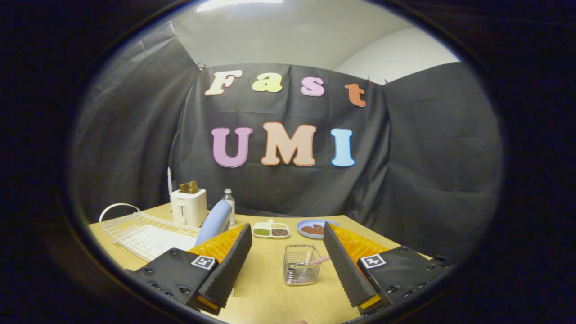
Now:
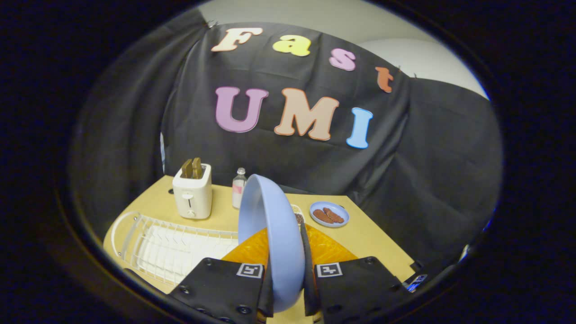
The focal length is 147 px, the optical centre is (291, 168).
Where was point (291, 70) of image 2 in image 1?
[269, 106]
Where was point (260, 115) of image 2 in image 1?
[248, 150]
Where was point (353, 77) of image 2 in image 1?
[325, 101]
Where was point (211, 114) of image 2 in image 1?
[210, 153]
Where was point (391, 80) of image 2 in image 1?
[363, 93]
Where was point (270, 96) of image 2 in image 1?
[255, 132]
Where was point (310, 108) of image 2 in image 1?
[290, 137]
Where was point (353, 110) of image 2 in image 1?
[332, 131]
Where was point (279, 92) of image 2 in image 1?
[261, 127]
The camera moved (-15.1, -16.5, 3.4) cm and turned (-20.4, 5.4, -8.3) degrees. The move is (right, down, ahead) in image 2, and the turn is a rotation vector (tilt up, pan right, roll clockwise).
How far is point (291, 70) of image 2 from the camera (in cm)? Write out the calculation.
In image 1: (269, 106)
Lens distortion: too large to triangulate
Depth by eye ≈ 70.2 cm
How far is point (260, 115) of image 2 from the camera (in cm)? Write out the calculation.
In image 1: (248, 150)
Lens distortion: too large to triangulate
Depth by eye ≈ 79.4 cm
